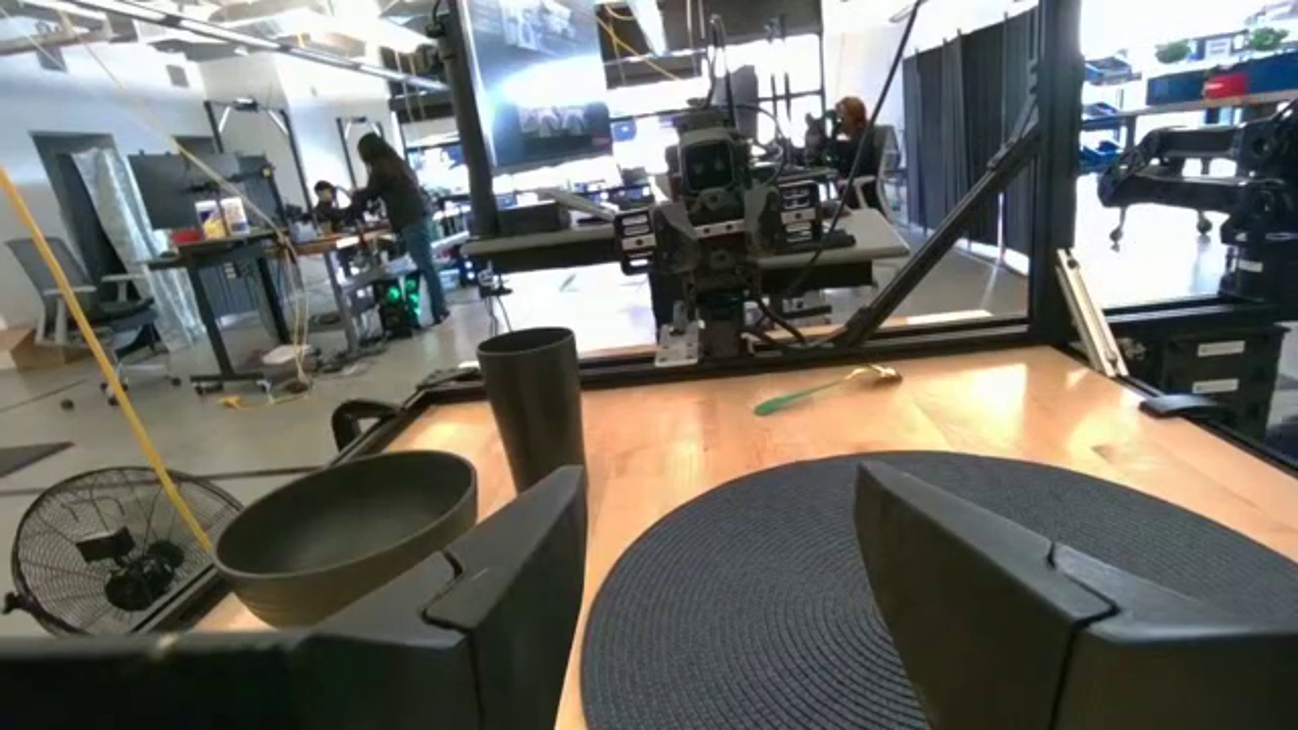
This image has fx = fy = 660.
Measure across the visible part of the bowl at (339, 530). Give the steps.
Physical span ≈ 14.8 cm
Edges: (235, 591), (464, 460)
Span in pixels = √((464 − 235)² + (591 − 460)²) = 264 px
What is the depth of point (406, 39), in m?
5.108
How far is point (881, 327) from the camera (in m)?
0.807
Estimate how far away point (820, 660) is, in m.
0.329
